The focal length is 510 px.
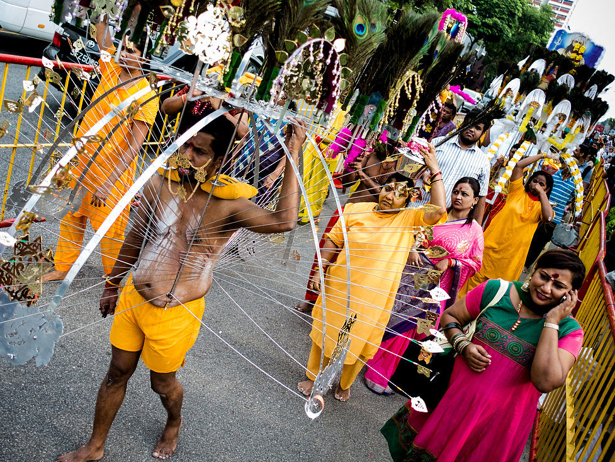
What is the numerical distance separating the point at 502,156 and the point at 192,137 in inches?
200

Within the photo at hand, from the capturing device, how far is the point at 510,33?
36.0 metres

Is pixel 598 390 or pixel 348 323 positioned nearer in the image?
pixel 348 323

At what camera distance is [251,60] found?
19.4 ft

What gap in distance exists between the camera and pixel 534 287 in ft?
8.51

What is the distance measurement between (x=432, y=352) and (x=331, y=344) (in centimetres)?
185

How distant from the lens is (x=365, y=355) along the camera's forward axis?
3.87m

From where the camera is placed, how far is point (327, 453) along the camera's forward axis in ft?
10.5

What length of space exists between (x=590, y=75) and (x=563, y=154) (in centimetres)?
277

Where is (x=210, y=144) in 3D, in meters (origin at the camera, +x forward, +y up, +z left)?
(2.21, 0.37, 0.42)

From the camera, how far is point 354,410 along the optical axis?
3.76 metres

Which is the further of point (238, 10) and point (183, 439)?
point (183, 439)

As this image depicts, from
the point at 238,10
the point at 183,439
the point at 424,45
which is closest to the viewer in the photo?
the point at 238,10

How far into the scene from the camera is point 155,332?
2349 mm

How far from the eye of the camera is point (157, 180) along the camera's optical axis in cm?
245

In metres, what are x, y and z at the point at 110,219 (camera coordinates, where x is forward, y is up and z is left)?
(1.73, 0.04, 0.66)

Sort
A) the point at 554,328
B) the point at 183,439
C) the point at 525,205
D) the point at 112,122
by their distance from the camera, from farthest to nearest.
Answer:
the point at 525,205 > the point at 112,122 > the point at 183,439 > the point at 554,328

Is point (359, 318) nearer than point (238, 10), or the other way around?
point (238, 10)

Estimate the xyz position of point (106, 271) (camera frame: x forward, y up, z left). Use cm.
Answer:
(363, -29, 143)

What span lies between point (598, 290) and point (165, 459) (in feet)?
12.5

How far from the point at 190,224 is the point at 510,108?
5421mm

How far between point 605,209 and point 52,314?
893cm

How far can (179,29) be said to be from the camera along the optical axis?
1.62 metres
